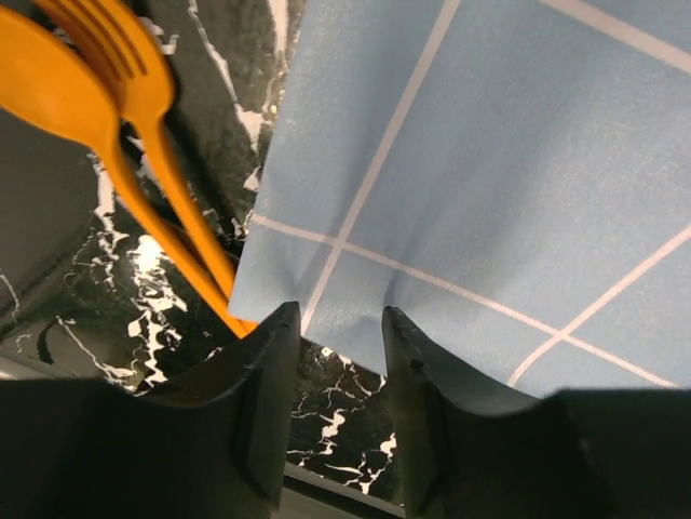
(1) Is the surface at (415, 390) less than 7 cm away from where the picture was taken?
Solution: no
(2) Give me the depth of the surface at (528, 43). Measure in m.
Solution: The camera sees the surface at (528, 43) at a depth of 0.09 m.
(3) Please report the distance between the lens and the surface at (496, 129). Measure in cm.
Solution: Seen from the camera, the surface at (496, 129) lies at a depth of 10 cm.
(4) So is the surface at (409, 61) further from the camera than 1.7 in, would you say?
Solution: yes
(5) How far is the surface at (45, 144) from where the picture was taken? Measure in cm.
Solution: The distance from the camera to the surface at (45, 144) is 14 cm.
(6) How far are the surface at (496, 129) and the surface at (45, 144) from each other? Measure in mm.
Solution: The surface at (45, 144) lies at a distance from the surface at (496, 129) of about 146 mm.
